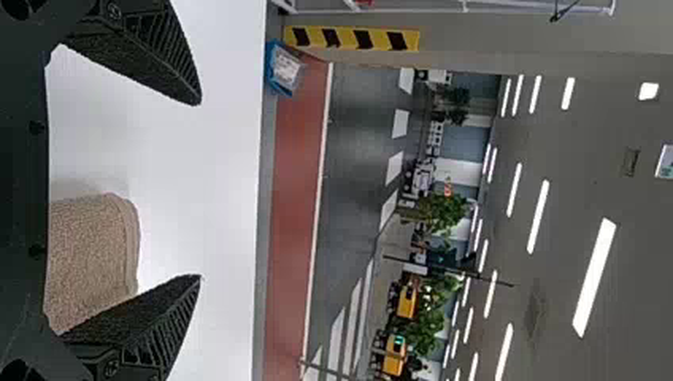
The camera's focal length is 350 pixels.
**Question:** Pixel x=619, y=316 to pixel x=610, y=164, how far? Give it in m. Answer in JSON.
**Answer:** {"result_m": 1.57}

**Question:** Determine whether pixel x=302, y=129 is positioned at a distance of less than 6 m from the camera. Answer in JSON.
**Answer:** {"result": true}

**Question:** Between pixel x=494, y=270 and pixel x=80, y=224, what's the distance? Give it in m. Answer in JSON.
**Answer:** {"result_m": 8.98}

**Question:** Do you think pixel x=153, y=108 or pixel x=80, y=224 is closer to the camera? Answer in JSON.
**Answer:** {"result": "pixel x=80, y=224"}

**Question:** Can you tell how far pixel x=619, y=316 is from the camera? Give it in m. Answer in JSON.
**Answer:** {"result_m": 2.90}

